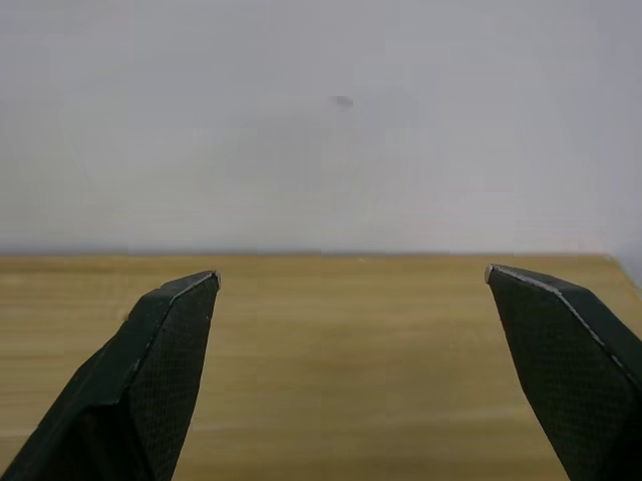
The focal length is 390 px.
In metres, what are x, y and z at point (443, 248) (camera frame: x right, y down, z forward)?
(0.079, 0.005, 0.254)

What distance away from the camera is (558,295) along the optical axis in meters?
0.076

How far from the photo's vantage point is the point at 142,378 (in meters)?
0.060

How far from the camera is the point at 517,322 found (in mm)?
88

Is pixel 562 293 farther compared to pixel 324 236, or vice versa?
pixel 324 236

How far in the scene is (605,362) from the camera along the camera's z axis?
0.061m

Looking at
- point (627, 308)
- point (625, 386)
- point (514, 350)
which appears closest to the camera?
point (625, 386)

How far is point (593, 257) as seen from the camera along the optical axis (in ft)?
0.864

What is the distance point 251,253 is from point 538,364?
20.1 cm

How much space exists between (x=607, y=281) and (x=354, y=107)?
19.8cm

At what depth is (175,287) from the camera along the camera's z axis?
3.32 inches

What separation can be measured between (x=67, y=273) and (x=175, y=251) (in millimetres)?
62

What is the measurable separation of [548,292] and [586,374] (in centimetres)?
1.8

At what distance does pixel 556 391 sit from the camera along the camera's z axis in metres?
0.071

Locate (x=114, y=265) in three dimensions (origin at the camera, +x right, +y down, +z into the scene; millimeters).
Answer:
(-127, 15, 240)

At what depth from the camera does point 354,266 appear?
241mm

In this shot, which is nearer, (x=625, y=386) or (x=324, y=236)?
(x=625, y=386)

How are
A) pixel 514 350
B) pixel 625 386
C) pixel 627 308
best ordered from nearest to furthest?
pixel 625 386 → pixel 514 350 → pixel 627 308

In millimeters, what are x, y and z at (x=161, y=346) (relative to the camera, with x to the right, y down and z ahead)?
(-27, 18, 66)

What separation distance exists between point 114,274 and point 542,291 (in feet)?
0.752

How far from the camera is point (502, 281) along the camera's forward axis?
9.5cm
